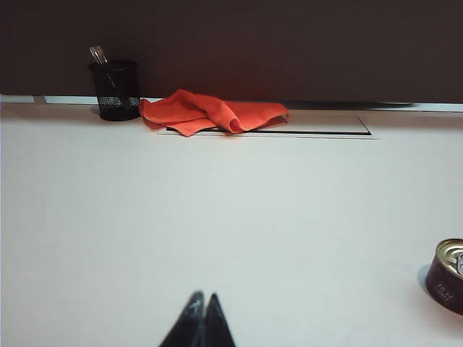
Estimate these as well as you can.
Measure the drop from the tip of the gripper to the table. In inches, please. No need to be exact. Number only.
6
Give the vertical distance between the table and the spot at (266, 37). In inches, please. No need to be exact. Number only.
6
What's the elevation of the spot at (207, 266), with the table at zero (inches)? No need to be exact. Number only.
0
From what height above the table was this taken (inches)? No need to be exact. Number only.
9
